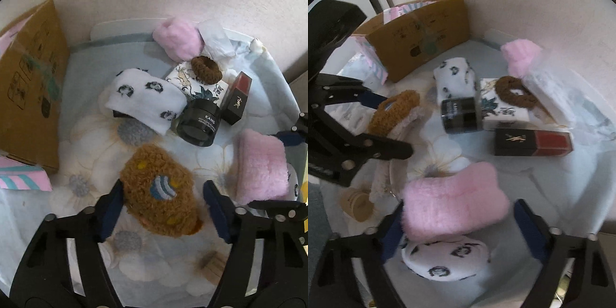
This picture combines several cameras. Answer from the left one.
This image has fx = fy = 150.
The estimated width of the brown fuzzy sock at pixel column 161, row 194 is 2 inches.
